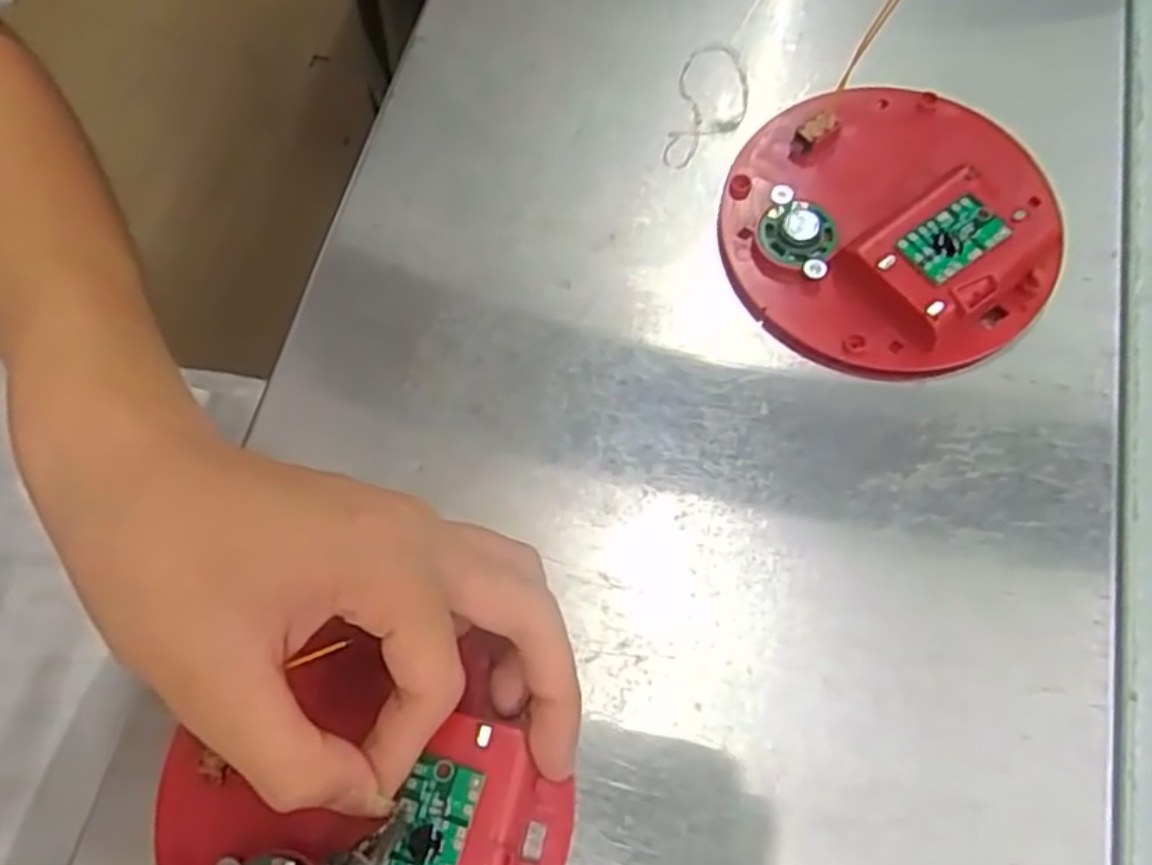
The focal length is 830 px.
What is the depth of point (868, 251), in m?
0.299
